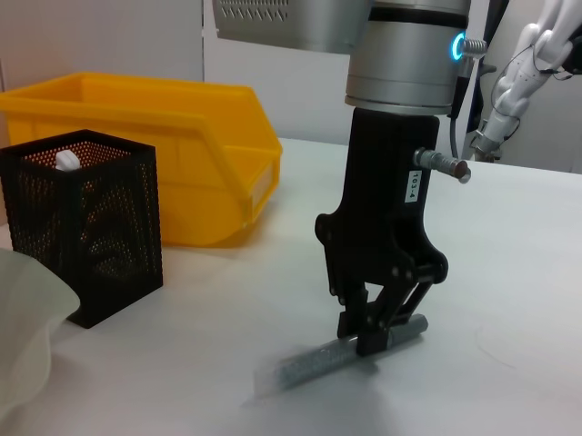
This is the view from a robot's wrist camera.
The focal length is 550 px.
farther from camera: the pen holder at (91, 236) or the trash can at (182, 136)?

For the pen holder at (91, 236) versus the trash can at (182, 136), the deeper object is the trash can.

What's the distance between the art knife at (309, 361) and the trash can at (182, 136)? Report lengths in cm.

Taking depth into account, the art knife at (309, 361) and the trash can at (182, 136) are 20.4 cm apart.

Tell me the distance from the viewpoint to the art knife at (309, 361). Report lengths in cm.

The estimated depth of the art knife at (309, 361) from the camera is 33.7 cm.

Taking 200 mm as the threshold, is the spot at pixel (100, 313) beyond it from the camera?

Yes.

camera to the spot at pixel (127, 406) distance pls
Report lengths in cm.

From the lens, the spot at pixel (127, 406) is about 30.7 cm away.

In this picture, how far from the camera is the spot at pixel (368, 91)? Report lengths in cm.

Looking through the camera, the spot at pixel (368, 91) is about 26.4 cm away.

